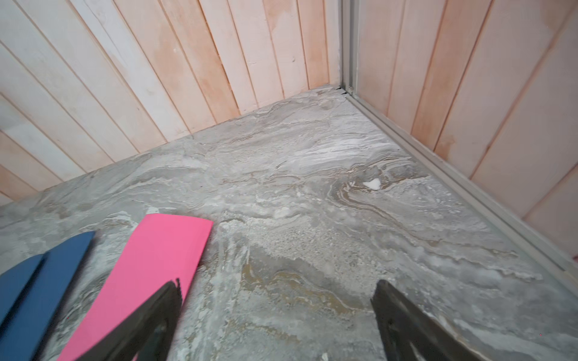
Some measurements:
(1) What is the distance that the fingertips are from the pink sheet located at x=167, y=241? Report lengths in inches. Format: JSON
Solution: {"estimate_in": 10.2}
